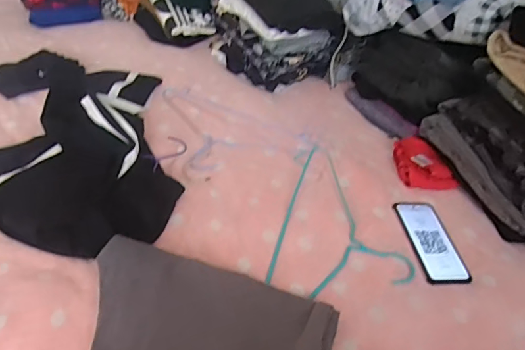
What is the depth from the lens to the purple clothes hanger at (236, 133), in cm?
94.4
